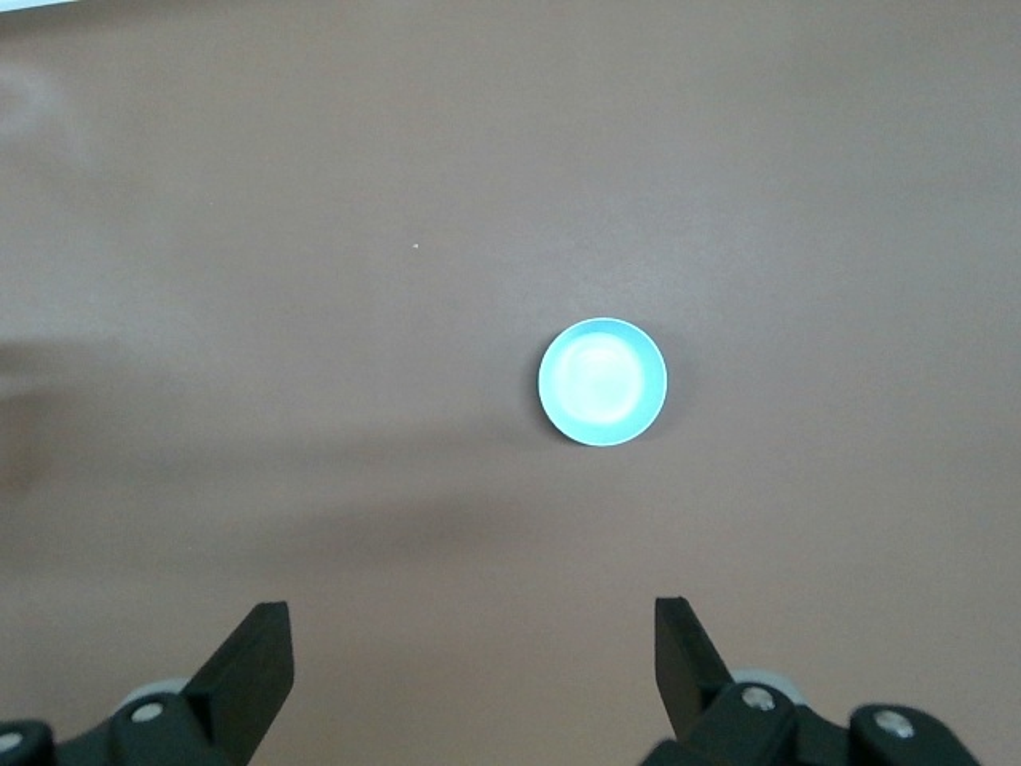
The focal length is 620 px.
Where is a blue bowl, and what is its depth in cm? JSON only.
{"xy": [602, 385], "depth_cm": 61.6}
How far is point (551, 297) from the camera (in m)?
0.62
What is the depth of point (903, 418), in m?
0.62
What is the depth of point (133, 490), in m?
0.64
